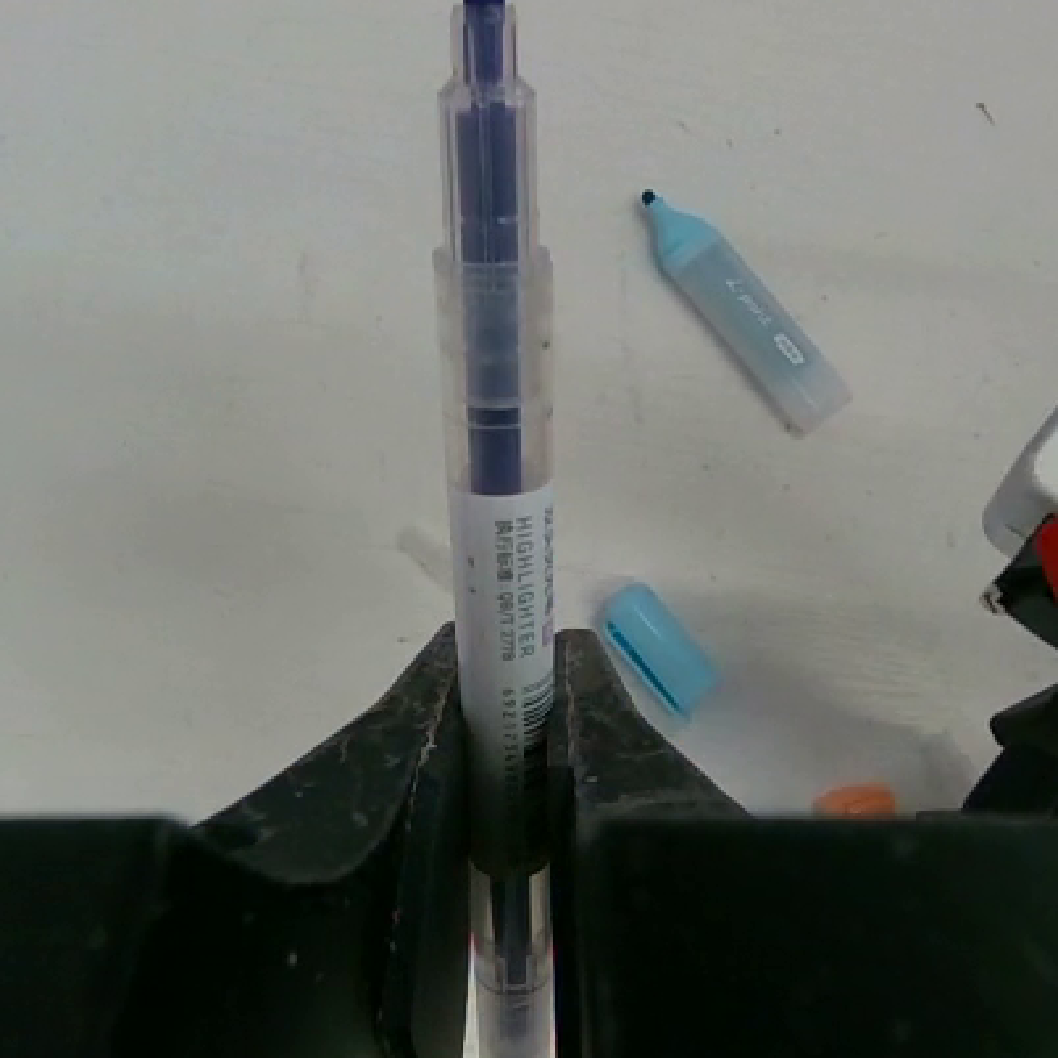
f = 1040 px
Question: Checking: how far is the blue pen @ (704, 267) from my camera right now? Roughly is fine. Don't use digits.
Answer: thirty-six centimetres

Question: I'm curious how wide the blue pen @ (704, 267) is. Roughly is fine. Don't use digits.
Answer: two centimetres

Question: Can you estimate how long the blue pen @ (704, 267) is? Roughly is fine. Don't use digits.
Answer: ten centimetres

